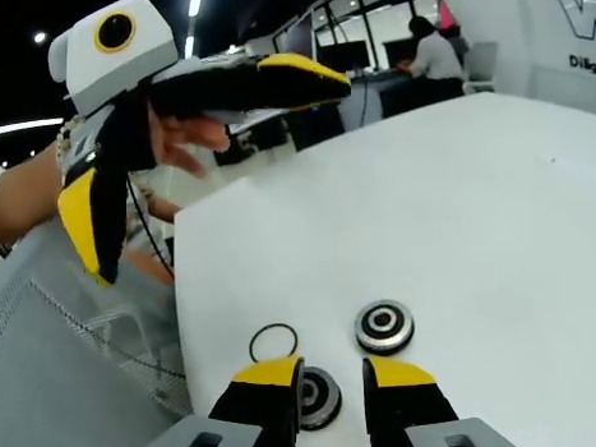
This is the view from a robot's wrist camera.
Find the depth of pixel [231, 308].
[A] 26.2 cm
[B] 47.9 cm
[A]
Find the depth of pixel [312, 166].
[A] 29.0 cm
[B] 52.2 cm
[B]
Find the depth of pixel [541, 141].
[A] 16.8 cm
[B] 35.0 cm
[B]
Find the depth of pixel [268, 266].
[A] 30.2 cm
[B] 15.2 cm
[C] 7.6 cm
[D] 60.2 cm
[A]
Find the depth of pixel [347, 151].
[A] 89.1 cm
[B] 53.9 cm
[B]
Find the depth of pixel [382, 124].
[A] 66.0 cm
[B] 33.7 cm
[A]
